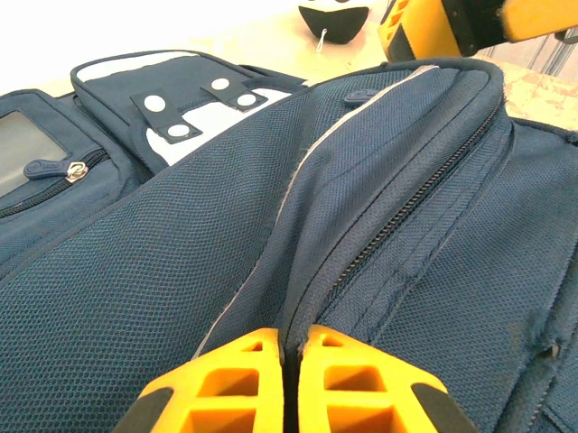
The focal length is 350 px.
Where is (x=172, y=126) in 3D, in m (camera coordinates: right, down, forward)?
(-0.078, -0.060, 0.242)

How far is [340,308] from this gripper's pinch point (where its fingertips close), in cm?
1.8

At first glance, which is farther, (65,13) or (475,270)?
(65,13)

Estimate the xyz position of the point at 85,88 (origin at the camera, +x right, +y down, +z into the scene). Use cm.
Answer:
(-15.5, -9.7, 27.0)

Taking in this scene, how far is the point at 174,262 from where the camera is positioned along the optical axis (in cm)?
15.3

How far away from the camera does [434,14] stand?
216 millimetres

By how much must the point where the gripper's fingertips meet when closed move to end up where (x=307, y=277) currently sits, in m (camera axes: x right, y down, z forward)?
(0.005, -0.016, 0.005)

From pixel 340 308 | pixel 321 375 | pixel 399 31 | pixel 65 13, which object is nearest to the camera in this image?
pixel 321 375

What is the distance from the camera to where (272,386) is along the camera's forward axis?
0.063 m

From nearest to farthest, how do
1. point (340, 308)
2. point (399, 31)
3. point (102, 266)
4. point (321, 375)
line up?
point (321, 375)
point (340, 308)
point (102, 266)
point (399, 31)

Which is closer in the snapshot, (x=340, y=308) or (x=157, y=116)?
(x=340, y=308)

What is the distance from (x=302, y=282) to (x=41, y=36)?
580 mm

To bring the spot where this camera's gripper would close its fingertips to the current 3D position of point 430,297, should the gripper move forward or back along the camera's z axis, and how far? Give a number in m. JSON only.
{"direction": "forward", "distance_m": 0.030}

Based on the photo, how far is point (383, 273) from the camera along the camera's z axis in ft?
0.367

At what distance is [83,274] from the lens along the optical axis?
0.487 feet

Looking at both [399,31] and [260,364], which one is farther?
[399,31]

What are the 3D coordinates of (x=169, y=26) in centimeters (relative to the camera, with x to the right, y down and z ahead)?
(-20.3, -32.8, 61.0)

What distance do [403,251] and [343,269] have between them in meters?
0.027

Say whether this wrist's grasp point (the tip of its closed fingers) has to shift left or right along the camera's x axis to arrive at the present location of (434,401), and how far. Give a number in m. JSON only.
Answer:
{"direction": "right", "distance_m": 0.024}

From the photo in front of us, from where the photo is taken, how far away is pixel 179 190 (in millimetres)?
178

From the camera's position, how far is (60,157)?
8.79 inches

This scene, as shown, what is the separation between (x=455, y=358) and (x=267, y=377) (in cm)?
7.6

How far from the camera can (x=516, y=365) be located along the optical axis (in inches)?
4.47

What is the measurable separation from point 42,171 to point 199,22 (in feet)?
1.792

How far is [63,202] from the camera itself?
201 mm

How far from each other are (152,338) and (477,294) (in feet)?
0.400

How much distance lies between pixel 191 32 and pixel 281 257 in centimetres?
64.8
